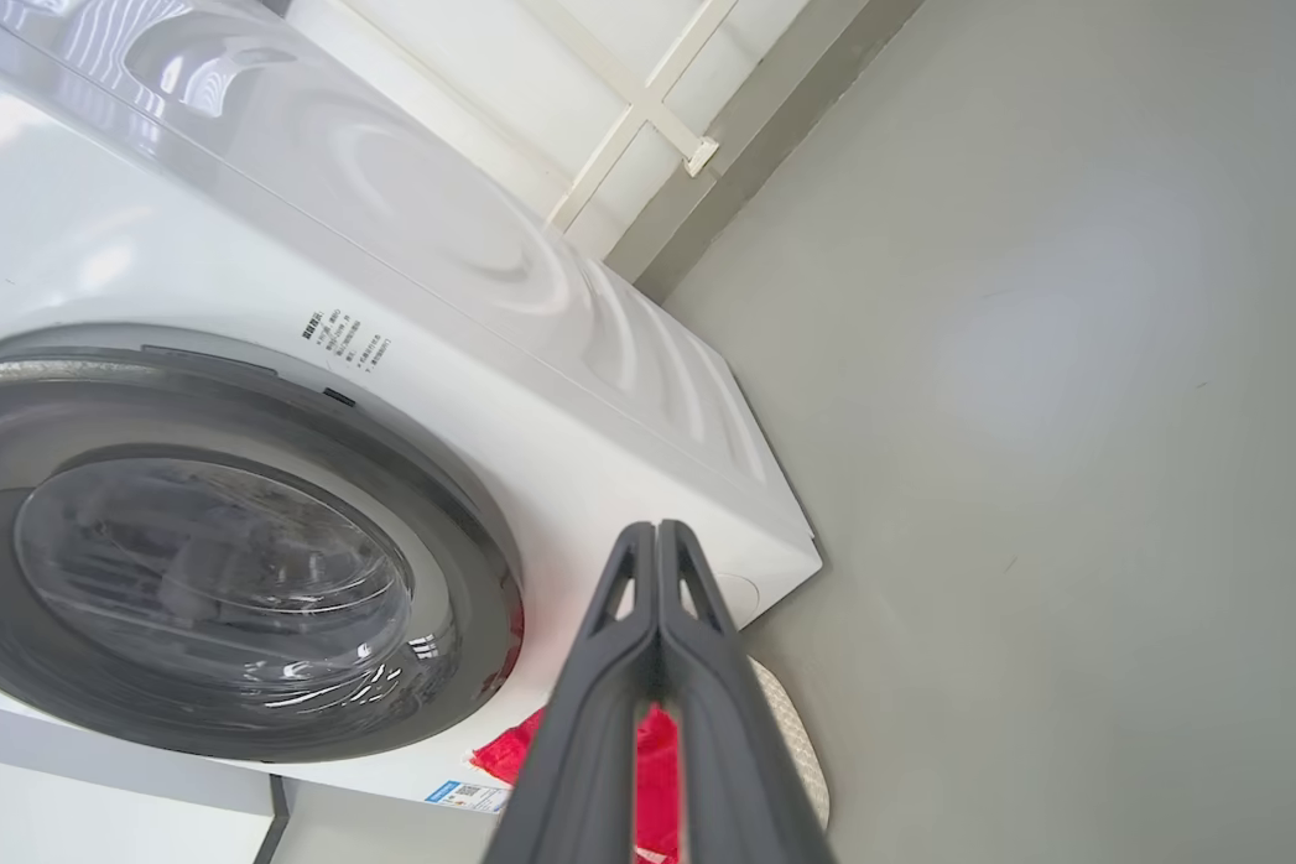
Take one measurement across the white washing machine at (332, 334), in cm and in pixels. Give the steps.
True size ≈ 75.1 cm
Opposite edges: (332, 61), (332, 782)
Size in the image = 782 - 61 = 721 px
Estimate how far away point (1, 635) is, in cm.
46.4
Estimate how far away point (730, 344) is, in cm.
93.6
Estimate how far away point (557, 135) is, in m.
1.16
